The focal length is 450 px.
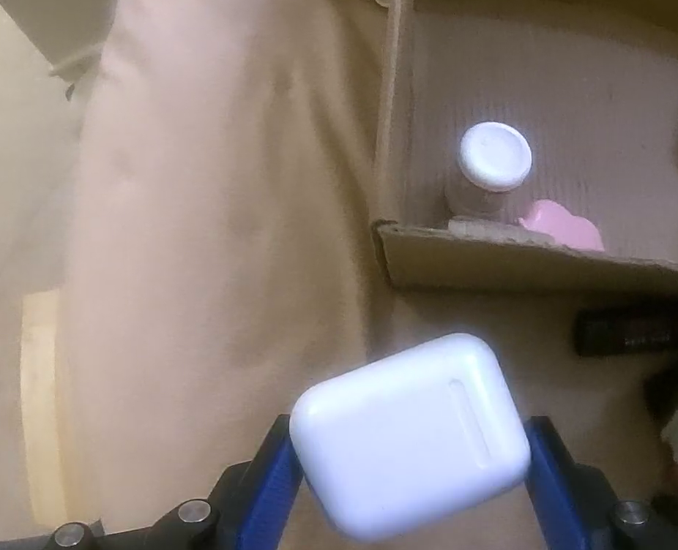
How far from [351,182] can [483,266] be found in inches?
3.71

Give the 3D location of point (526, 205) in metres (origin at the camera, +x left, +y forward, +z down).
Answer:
(-0.082, 0.187, -0.032)

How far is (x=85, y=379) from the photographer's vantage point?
0.646 ft

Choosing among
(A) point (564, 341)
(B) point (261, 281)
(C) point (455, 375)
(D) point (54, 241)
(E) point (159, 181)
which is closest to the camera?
(C) point (455, 375)

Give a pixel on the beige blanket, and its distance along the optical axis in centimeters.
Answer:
(214, 246), 20.3 centimeters

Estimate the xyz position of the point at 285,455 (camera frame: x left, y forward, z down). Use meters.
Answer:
(0.014, 0.101, 0.042)

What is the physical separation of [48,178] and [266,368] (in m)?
0.97

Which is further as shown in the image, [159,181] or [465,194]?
[159,181]

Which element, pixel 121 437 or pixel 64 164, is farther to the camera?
pixel 64 164

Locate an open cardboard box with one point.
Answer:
[630, 276]

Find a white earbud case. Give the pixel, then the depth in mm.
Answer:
(410, 436), 93 mm

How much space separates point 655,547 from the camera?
53 millimetres

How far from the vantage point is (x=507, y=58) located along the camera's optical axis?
0.669 ft

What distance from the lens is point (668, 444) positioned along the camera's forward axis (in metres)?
0.15

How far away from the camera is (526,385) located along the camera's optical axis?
0.17 metres

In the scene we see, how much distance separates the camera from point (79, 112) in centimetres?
79.5

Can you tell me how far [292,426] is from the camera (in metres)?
0.10

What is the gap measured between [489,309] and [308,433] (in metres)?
0.11

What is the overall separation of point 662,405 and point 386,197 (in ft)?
0.52

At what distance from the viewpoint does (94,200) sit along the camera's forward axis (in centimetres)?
22.5
